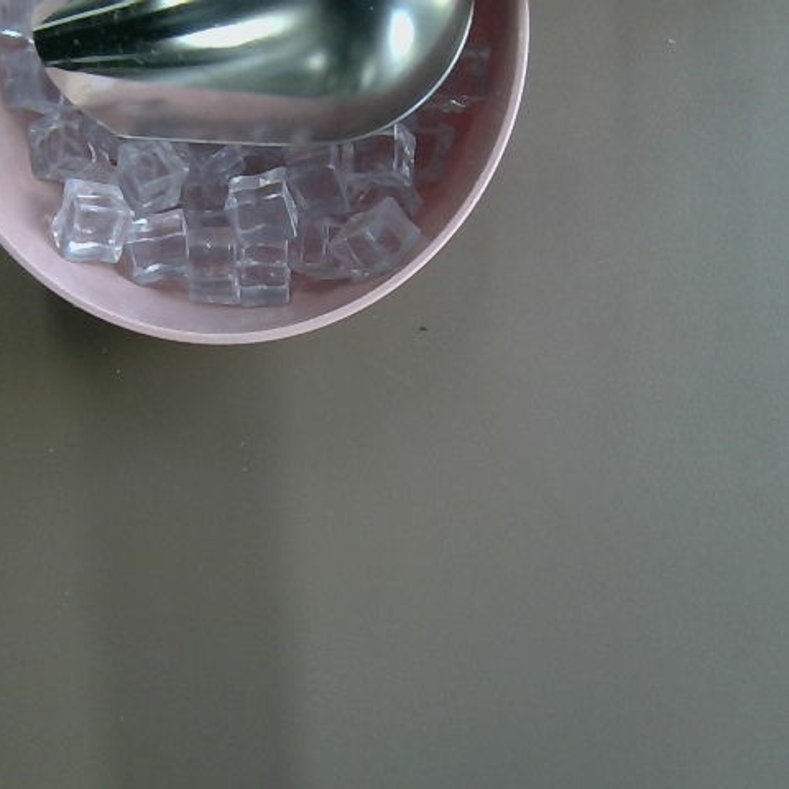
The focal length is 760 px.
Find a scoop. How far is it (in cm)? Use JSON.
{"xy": [263, 73], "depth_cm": 24.8}
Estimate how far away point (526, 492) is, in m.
0.343
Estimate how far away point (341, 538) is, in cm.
34.9
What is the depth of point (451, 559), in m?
0.347
